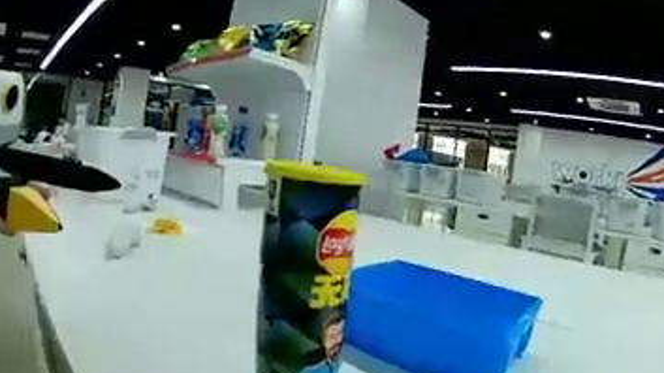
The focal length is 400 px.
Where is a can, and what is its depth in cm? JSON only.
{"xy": [305, 302], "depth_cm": 24.8}
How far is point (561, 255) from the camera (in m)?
2.328
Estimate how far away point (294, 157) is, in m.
1.468
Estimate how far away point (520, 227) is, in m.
2.570
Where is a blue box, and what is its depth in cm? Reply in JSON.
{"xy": [441, 323], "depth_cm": 37.4}
